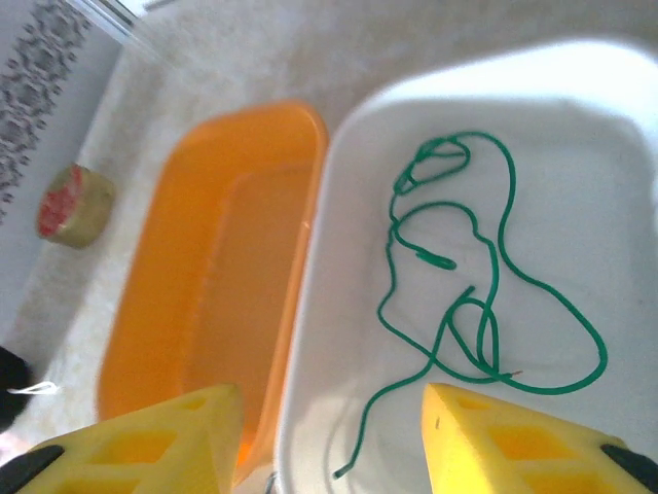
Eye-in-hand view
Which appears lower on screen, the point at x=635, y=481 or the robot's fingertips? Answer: The point at x=635, y=481
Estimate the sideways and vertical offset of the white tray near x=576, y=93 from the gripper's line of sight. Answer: Right 11.7 centimeters, up 5.7 centimeters
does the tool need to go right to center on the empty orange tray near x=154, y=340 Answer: No
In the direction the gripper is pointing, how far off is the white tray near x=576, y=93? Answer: About 13.5 centimeters
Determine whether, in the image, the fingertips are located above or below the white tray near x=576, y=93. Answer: Below
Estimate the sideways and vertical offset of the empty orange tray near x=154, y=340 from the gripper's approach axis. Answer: Left 13.6 centimeters, down 12.6 centimeters
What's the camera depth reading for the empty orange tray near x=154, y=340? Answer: About 31.4 centimeters
